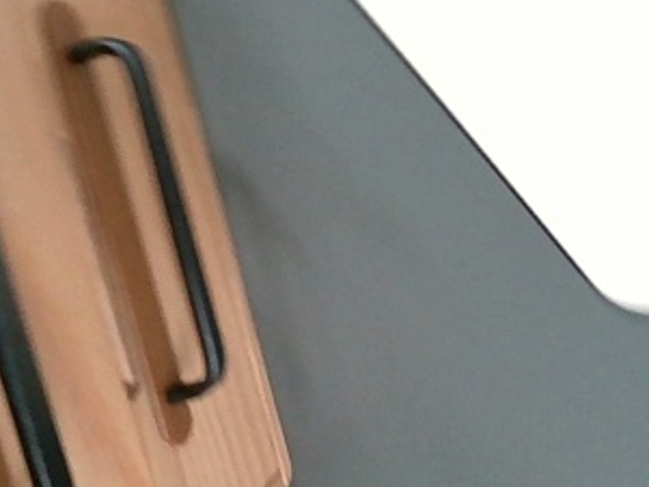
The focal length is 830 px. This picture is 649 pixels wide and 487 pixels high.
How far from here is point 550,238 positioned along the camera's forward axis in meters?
0.458

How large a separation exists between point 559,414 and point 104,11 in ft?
1.065

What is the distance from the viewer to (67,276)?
1.077 feet

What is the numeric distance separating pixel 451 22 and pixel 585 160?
0.099 m

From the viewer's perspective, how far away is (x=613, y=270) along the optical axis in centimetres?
45.3

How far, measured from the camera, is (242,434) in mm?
462

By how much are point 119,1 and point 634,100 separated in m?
0.264

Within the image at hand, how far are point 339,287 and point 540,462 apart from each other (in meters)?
0.152

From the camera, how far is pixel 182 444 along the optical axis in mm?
389

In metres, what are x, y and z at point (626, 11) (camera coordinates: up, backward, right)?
(0.110, -0.435, 0.144)

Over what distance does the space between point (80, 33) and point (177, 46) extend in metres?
0.109

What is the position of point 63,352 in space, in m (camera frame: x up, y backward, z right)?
(-0.042, -0.312, -0.101)

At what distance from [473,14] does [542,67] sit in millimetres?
45

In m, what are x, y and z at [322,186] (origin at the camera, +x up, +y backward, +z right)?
(0.032, -0.488, -0.002)

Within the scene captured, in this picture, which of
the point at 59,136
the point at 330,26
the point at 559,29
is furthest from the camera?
the point at 330,26

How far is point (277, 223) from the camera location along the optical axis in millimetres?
498

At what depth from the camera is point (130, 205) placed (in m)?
0.391

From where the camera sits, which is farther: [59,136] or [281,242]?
[281,242]

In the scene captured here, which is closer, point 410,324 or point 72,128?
point 72,128

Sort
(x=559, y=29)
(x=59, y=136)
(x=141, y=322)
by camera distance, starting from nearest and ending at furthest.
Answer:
(x=59, y=136), (x=141, y=322), (x=559, y=29)

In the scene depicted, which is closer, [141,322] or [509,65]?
[141,322]

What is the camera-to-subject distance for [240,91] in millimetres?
492

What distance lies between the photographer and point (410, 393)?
494mm
